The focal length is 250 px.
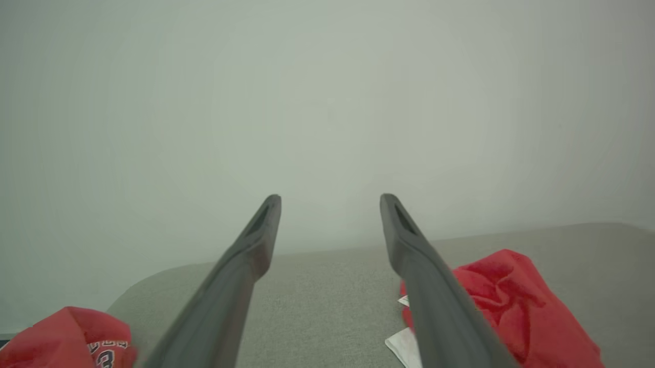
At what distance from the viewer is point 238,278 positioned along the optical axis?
2.80 inches

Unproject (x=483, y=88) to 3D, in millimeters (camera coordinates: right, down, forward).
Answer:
(352, -201, 556)

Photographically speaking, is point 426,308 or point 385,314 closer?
point 426,308

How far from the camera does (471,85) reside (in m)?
0.552

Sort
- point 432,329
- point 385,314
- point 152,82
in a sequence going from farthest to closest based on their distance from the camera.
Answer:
1. point 152,82
2. point 385,314
3. point 432,329

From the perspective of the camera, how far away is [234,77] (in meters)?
0.497

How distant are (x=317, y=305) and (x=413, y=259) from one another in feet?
0.947

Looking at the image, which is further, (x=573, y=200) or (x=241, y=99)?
(x=573, y=200)

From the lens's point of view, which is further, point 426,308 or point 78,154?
point 78,154

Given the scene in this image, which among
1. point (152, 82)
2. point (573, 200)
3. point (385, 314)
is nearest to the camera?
point (385, 314)

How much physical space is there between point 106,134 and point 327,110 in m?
0.452

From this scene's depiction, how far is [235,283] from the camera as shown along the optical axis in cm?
6.9

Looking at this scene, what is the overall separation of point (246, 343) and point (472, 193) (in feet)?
1.924

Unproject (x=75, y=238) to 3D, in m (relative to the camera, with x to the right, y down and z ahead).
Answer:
(-0.561, 0.136, 0.543)

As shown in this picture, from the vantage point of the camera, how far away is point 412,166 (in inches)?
23.10

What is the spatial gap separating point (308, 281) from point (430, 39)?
52.7cm

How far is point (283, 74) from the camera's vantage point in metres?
0.506

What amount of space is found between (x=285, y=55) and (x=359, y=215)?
0.384m

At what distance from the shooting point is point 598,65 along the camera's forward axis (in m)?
0.570

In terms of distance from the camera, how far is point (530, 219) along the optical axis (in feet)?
2.174

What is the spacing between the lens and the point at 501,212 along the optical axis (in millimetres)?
646

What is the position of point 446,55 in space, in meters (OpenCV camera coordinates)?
(0.256, -0.261, 0.530)

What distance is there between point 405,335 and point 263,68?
49.9 cm
